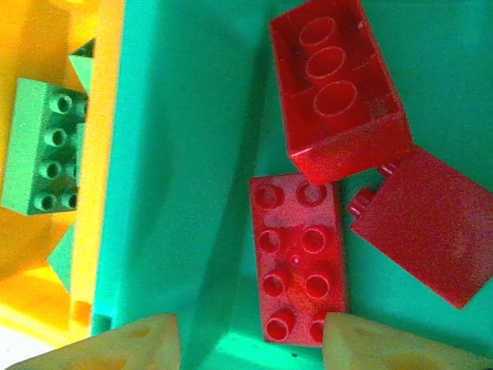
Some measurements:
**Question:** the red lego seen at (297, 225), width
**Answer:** roughly 3.1 cm

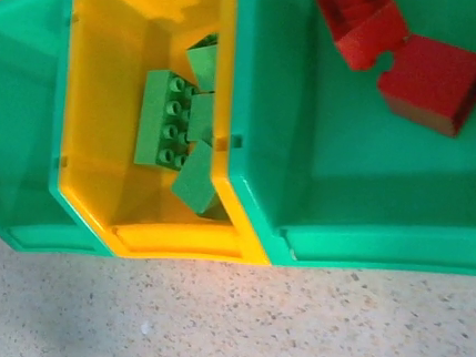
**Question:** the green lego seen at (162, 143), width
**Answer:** roughly 3.2 cm

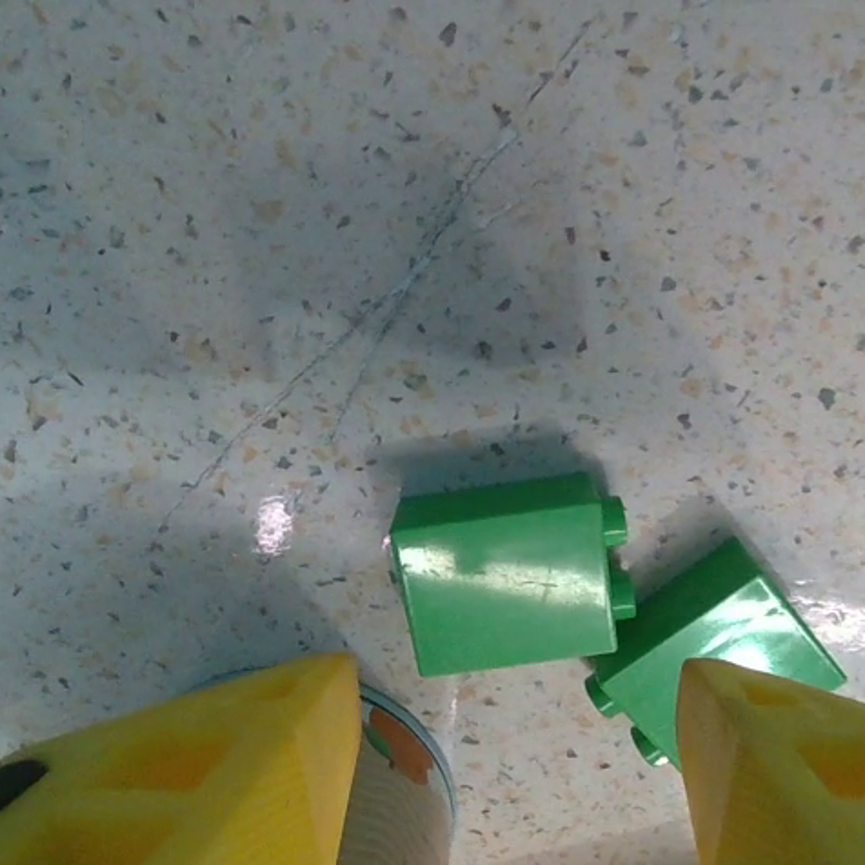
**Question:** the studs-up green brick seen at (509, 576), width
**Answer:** roughly 3.9 cm

